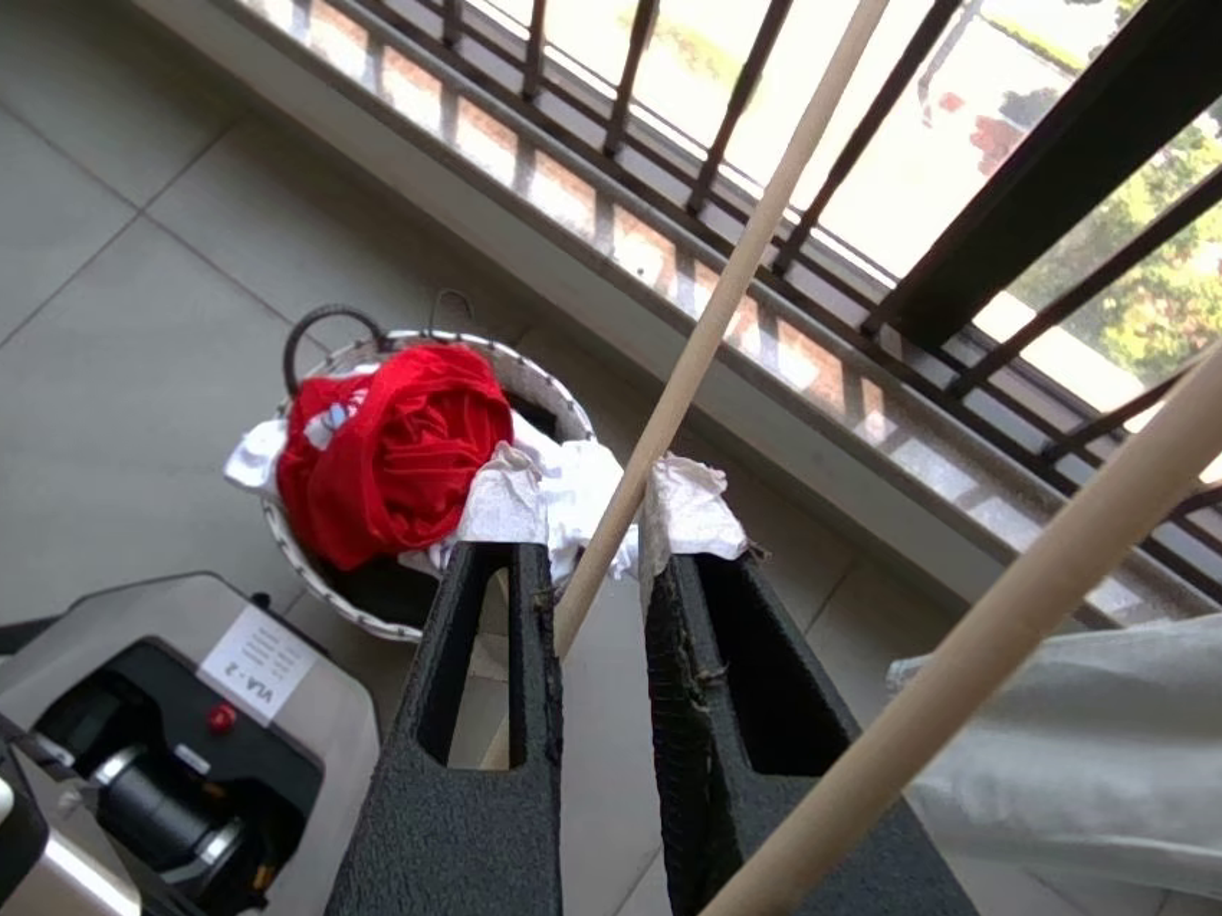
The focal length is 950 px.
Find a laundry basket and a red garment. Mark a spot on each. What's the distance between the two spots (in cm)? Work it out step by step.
Laundry basket: at (378, 594), depth ≈ 100.7 cm
Red garment: at (373, 493), depth ≈ 92.0 cm
Difference across the image ≈ 10.5 cm
Depth difference = 100.7 - 92.0 = 8.7 cm
Total distance = √(difference across the image² + depth difference²) = √(10.5² + 8.7²) = 13.6 cm
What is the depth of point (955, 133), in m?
0.883
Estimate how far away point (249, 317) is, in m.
1.410
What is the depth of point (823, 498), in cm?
130.9
